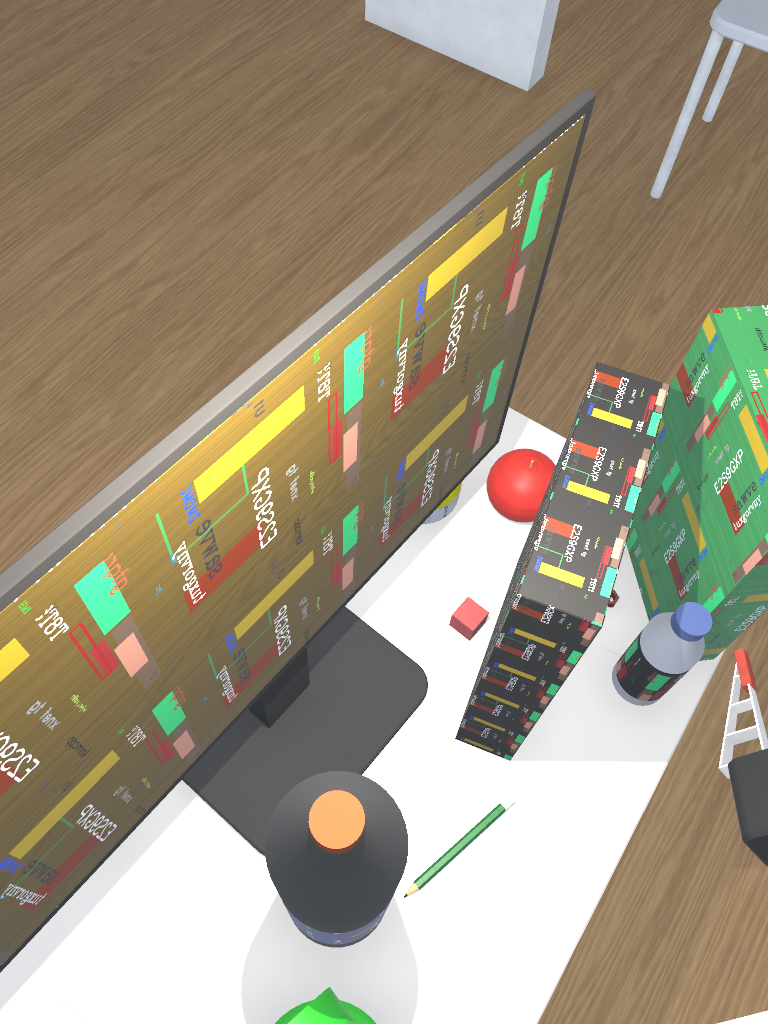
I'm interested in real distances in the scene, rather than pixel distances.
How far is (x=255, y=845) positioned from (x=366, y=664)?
18.8cm

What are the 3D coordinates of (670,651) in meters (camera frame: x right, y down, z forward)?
(0.241, 0.118, 0.720)

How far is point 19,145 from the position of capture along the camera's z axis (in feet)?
7.229

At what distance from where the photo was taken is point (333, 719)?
788 millimetres

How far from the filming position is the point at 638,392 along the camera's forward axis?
600mm

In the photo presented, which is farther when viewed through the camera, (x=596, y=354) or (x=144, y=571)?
(x=596, y=354)

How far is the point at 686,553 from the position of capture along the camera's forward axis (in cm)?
76.6

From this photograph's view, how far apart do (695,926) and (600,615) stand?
108.6 centimetres

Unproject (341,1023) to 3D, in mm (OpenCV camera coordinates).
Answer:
(-28, 340, 568)

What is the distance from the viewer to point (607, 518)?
547 mm

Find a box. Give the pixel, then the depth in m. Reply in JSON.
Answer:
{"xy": [566, 560], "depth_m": 0.531}

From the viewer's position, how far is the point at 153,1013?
2.210ft

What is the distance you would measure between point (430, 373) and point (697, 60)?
2512 millimetres

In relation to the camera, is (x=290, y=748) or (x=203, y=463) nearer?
(x=203, y=463)

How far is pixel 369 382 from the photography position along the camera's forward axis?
47.5 cm

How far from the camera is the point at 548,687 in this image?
2.015ft

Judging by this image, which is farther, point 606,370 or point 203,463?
point 606,370

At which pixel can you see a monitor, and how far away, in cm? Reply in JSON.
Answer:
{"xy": [265, 550], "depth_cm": 49.8}

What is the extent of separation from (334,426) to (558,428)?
1.418 meters
